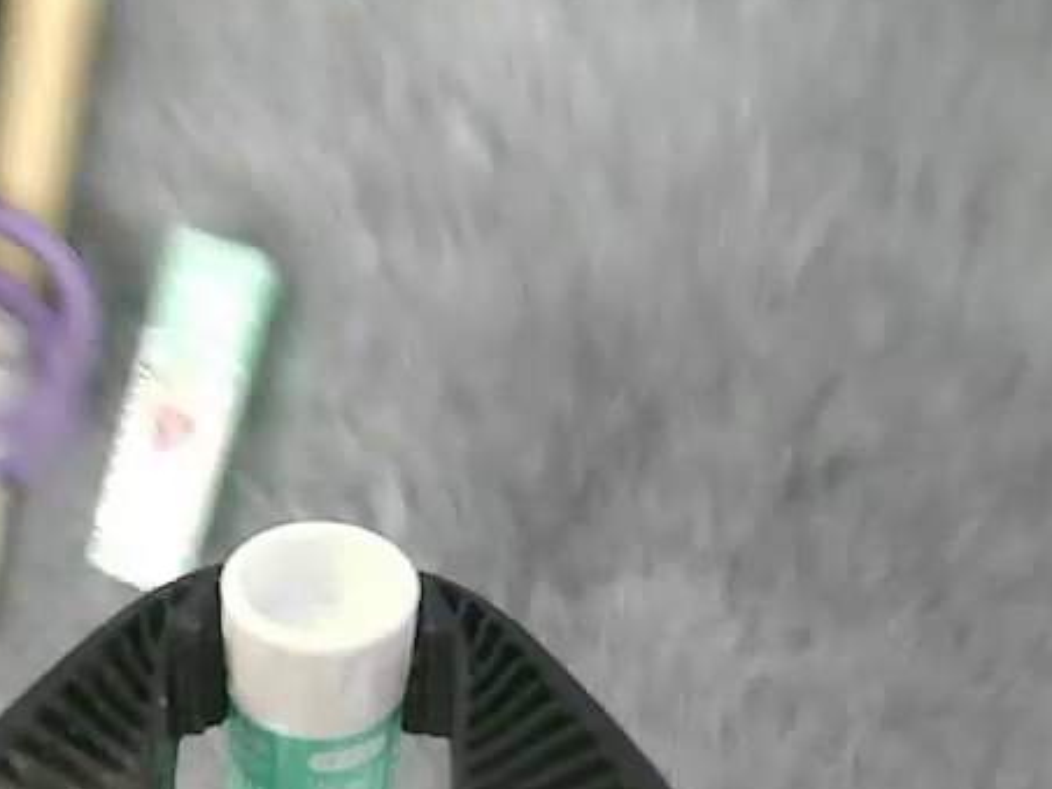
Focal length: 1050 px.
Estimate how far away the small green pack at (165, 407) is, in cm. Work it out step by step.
Physical span ~ 2.1 cm
Opposite edges: (124, 397), (239, 427)
Span in the image = sqrt((239 - 124)**2 + (427 - 397)**2) = 119 px
Distance from the camera = focal length * physical span / span in the image = 1050 * 2.1 / 119 = 18.5 cm
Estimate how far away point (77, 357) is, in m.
0.192
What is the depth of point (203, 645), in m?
0.119
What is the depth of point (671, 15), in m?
0.191
